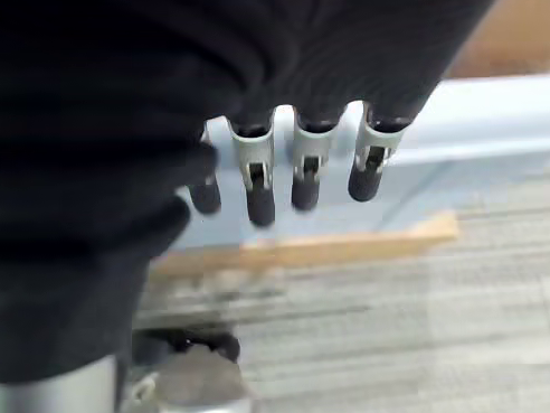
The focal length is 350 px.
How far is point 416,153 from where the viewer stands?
234mm

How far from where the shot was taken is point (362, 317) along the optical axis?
0.637 m

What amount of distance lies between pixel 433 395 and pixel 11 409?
0.681 m

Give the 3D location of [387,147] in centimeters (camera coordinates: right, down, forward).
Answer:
(4.1, -2.2, 13.3)

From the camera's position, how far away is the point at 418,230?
504 millimetres

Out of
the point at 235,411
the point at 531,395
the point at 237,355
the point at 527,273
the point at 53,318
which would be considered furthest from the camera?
the point at 527,273

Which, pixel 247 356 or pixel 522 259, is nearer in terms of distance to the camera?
pixel 247 356

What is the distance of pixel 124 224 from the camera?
66 mm

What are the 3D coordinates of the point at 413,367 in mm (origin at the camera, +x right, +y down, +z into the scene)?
(238, 278, 613)

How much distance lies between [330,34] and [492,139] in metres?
0.201

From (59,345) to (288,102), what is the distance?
7.8 centimetres

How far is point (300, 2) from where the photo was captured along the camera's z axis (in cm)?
6.2

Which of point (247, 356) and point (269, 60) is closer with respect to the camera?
point (269, 60)

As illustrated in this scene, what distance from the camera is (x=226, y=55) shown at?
6.3 cm

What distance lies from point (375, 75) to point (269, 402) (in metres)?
0.599

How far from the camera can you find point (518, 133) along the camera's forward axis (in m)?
0.228

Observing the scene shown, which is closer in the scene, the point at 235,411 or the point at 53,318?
the point at 53,318

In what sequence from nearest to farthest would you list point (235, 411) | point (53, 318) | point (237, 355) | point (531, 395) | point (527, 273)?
point (53, 318) → point (235, 411) → point (237, 355) → point (531, 395) → point (527, 273)

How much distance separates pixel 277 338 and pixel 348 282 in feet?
0.543

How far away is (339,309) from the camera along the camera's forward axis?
2.092 ft

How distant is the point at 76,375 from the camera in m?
0.070

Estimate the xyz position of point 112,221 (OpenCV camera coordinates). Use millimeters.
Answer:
(-30, 3, 64)

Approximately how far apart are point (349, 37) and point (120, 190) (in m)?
0.054
